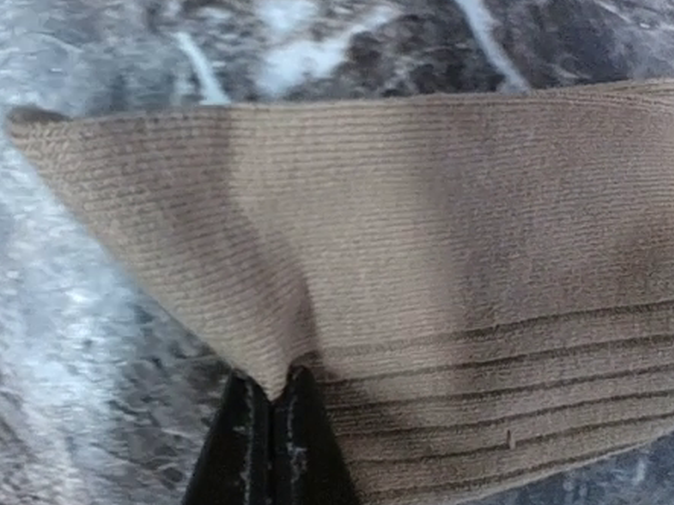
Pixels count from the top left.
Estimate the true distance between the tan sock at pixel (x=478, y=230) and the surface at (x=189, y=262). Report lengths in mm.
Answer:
approx. 49 millimeters
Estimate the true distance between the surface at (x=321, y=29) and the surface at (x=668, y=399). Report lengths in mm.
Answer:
approx. 112 millimeters
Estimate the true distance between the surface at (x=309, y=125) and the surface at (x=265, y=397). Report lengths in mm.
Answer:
approx. 44 millimeters
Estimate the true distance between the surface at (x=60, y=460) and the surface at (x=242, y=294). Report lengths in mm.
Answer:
approx. 57 millimeters
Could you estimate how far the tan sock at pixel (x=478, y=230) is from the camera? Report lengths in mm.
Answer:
approx. 89 millimeters
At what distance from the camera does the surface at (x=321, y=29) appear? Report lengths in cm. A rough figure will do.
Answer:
approx. 8 centimeters
